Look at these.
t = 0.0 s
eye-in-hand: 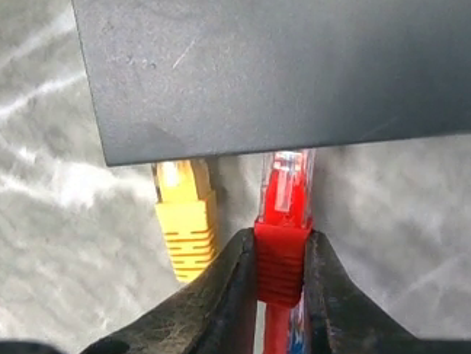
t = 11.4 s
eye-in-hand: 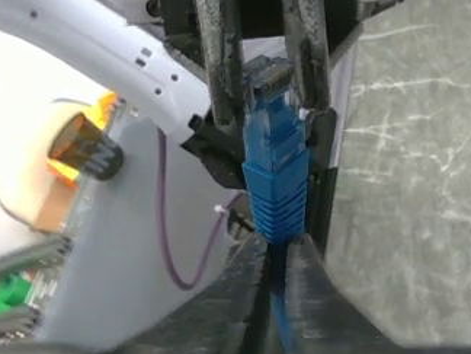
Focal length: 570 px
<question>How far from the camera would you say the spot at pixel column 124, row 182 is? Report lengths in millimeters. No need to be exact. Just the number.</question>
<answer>925</answer>
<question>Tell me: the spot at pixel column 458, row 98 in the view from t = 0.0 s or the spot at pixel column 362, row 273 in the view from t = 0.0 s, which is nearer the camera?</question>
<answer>spot at pixel column 458, row 98 in the view from t = 0.0 s</answer>
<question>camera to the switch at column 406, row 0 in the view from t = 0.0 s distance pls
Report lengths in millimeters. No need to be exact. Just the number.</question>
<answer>104</answer>
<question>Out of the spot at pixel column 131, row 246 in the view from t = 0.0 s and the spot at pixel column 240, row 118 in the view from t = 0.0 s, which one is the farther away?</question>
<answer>spot at pixel column 131, row 246 in the view from t = 0.0 s</answer>
